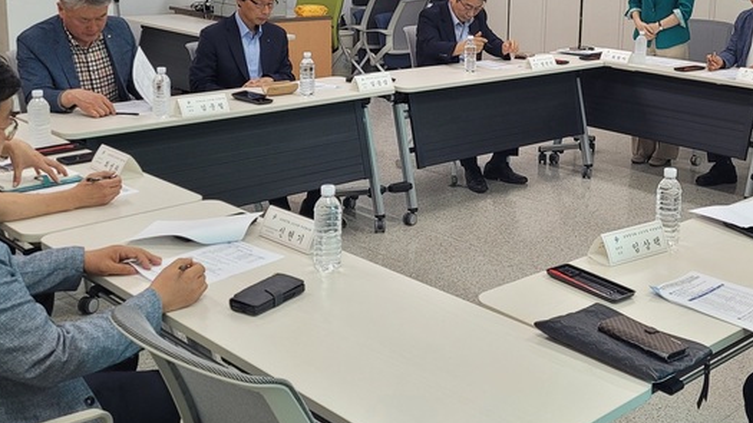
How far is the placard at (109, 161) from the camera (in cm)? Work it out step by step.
Edges: (93, 156), (125, 169)
Physical size ≈ 11.4 cm
Size in the image = √((125 − 93)² + (169 − 156)²) = 35 px
Focal length ≈ 970 px
Distance = focal length × physical size / size in the image = 970 × 11.4 / 35 = 315.9 cm
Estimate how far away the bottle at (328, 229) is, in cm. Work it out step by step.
Edges: (328, 184), (326, 273)
Physical size ≈ 19.9 cm
Size in the image = √((328 − 326)² + (273 − 184)²) = 89 px
Distance = focal length × physical size / size in the image = 970 × 19.9 / 89 = 216.9 cm
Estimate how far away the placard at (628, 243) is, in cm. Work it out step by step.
Edges: (591, 253), (665, 235)
Physical size ≈ 20.0 cm
Size in the image = √((665 − 591)² + (253 − 235)²) = 76 px
Distance = focal length × physical size / size in the image = 970 × 20.0 / 76 = 255.3 cm
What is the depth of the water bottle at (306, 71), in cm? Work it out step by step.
Edges: (307, 51), (305, 96)
Physical size ≈ 20.3 cm
Size in the image = √((307 − 305)² + (96 − 51)²) = 45 px
Distance = focal length × physical size / size in the image = 970 × 20.3 / 45 = 437.6 cm
